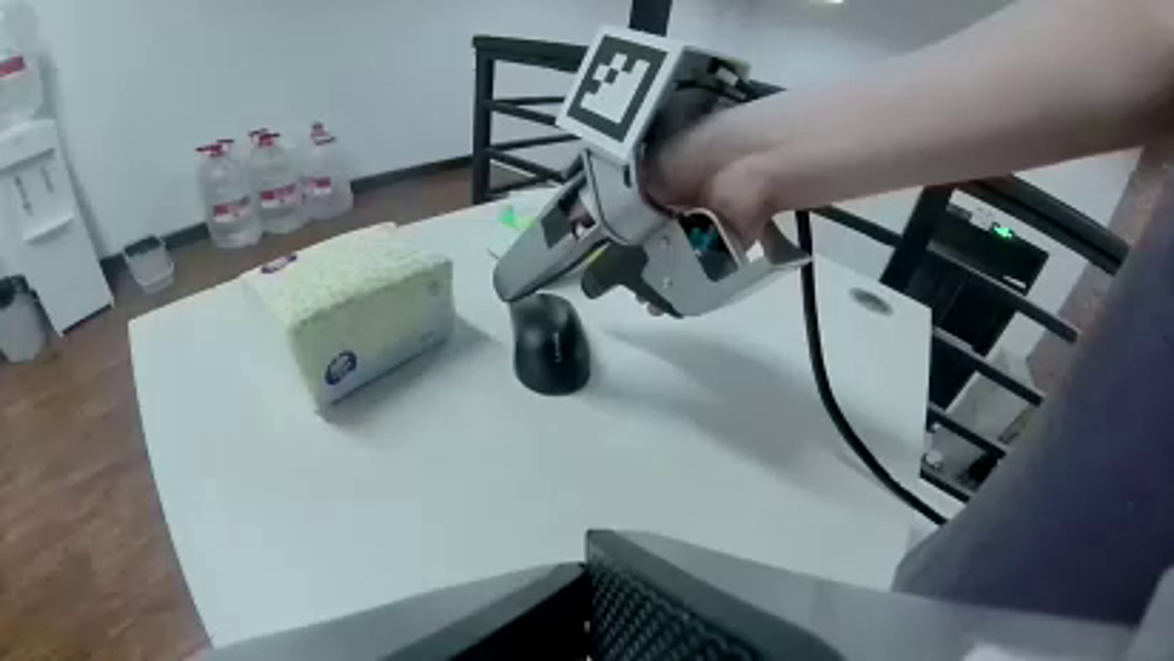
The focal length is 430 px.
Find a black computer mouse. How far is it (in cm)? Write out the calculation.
Location: (551, 346)
Edges: (515, 347), (589, 342)
Size in the image = √((589 − 515)² + (347 − 342)²) = 74 px
Real size ≈ 5.8 cm
Depth = focal length × real size ÷ size in the image = 430 × 5.8 ÷ 74 = 33.7 cm
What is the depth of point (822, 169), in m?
0.172
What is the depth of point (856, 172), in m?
0.164
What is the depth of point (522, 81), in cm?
281.5
